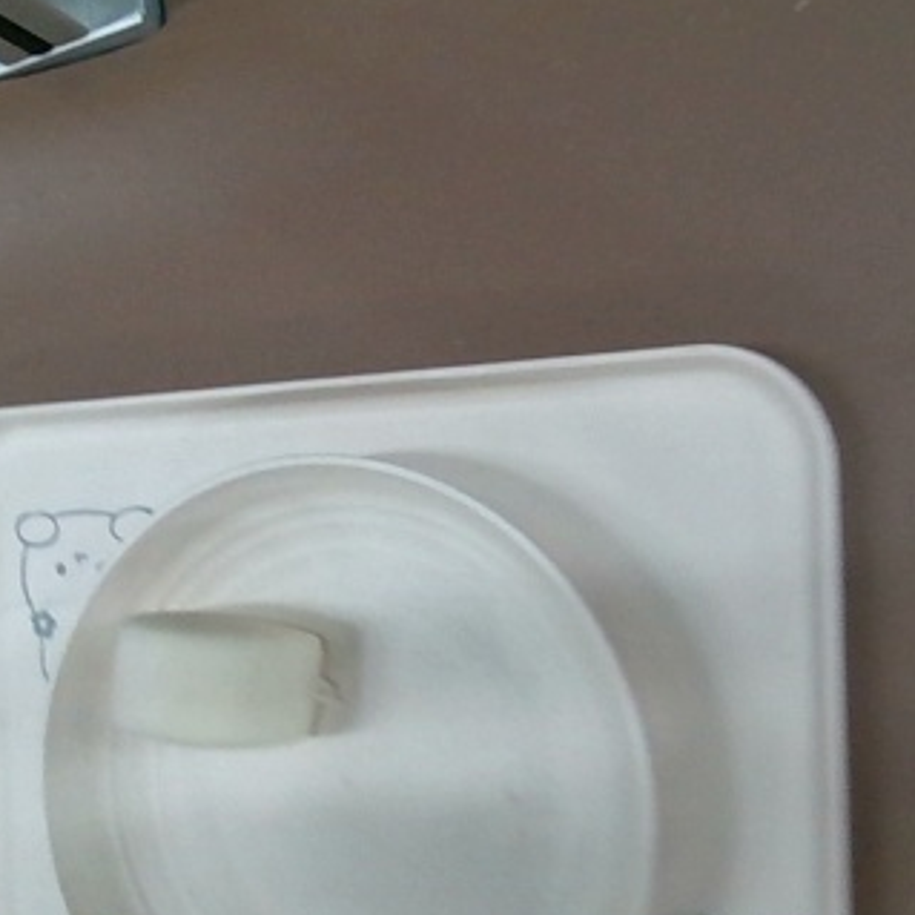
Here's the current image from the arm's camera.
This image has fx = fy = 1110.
**Before I go further, how long is the bun?**
0.063 m.

**Can I get the width of the bun?**
0.038 m.

**Estimate the true distance between the plate at x=348, y=853 and the bun at x=228, y=681.**
0.067 m.

**Please report the distance between the lens and the plate.**
0.342 m.

